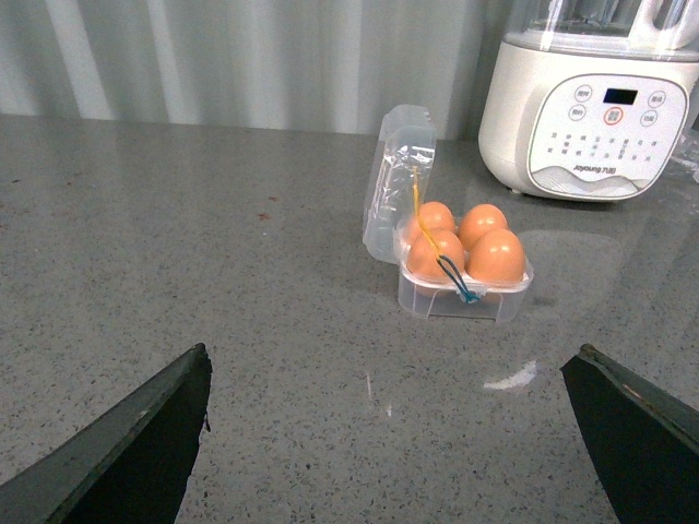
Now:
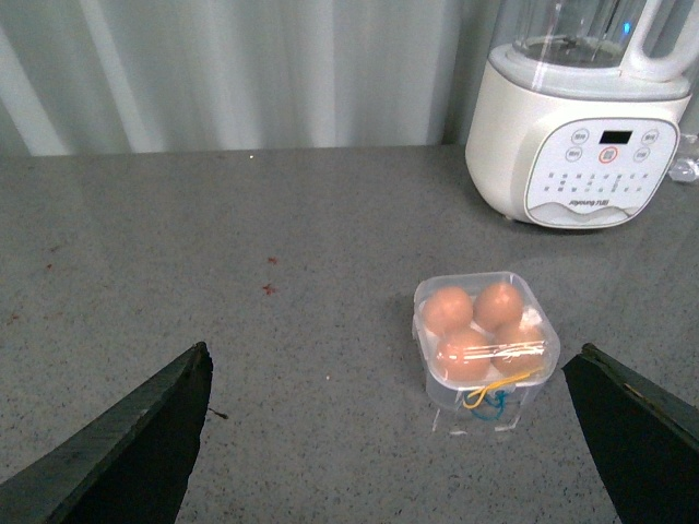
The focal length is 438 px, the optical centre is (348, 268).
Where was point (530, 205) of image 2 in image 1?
[533, 168]
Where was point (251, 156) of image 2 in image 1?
[277, 134]
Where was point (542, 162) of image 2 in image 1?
[545, 120]
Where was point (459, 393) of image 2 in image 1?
[427, 291]
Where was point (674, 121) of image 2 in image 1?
[682, 85]
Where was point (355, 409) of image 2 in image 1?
[321, 306]
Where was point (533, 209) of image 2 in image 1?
[536, 172]
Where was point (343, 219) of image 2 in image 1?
[350, 180]
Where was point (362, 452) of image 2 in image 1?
[319, 337]
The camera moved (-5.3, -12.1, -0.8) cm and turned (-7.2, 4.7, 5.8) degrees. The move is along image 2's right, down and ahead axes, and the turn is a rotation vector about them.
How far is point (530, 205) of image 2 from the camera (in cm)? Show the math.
Match in image 1: (533, 168)
Lens distortion: small
Without the rotation = (533, 168) rotated by (7.2, -4.7, -5.8) degrees = (485, 95)
Shift in y = 95 - 205 = -110 px
Pixels from centre = 95 - 268 = -173 px
Depth = (focal length * move down - pixels from centre * move ahead) / shift = (438 * (-12.1) - (-173) * (-0.8)) / (-110) = (-5299.8 - 138.4) / (-110) = -5438.2 / (-110) = 49.4 cm
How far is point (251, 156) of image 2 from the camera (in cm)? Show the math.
Match in image 1: (277, 134)
Lens distortion: small
Without the rotation = (277, 134) rotated by (7.2, -4.7, -5.8) degrees = (218, 78)
Shift in y = 78 - 156 = -78 px
Pixels from centre = 78 - 268 = -190 px
Depth = (focal length * move down - pixels from centre * move ahead) / shift = (438 * (-12.1) - (-190) * (-0.8)) / (-78) = (-5299.8 - 152) / (-78) = -5451.8 / (-78) = 69.9 cm
